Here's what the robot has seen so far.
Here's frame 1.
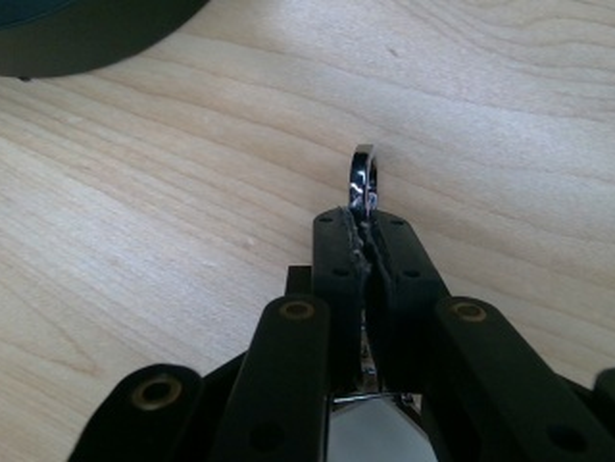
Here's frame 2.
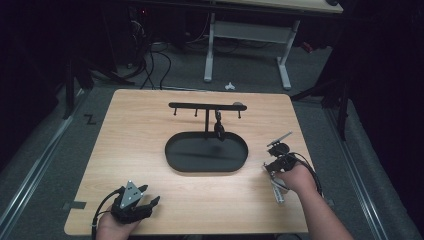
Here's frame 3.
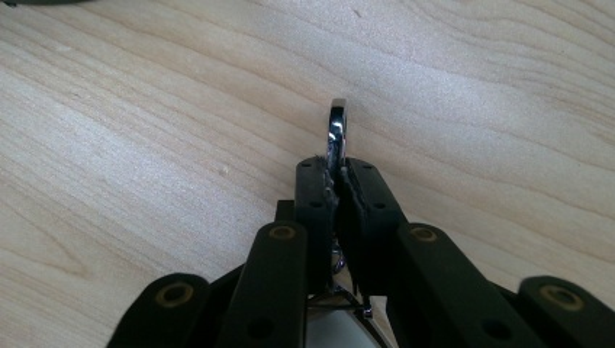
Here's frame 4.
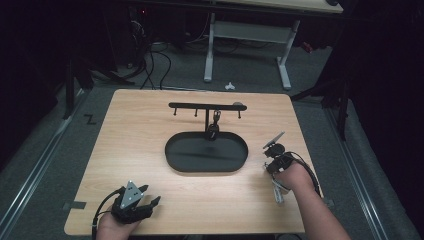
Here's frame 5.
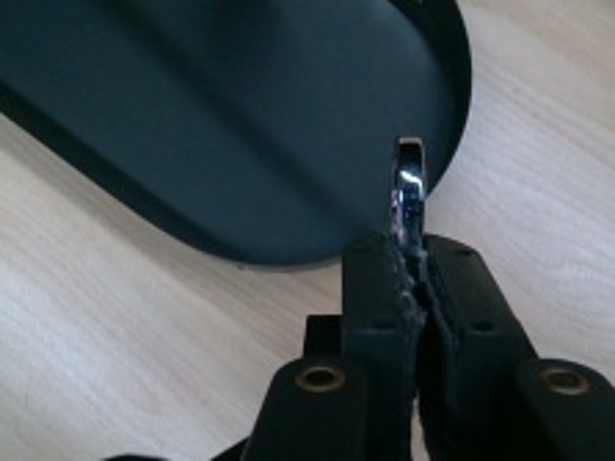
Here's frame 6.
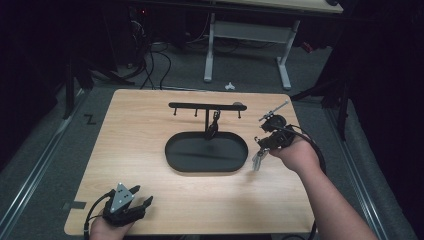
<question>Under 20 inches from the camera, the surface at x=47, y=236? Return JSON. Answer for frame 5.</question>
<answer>{"estimate": true}</answer>
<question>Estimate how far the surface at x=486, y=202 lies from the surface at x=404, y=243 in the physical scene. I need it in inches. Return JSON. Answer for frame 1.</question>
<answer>{"estimate_in": 1.7}</answer>
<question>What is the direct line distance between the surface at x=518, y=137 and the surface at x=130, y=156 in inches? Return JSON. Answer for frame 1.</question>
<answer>{"estimate_in": 4.4}</answer>
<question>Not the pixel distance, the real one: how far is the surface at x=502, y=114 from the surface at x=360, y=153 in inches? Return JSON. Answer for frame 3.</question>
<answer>{"estimate_in": 2.0}</answer>
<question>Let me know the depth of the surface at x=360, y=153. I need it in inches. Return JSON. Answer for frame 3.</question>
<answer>{"estimate_in": 4.2}</answer>
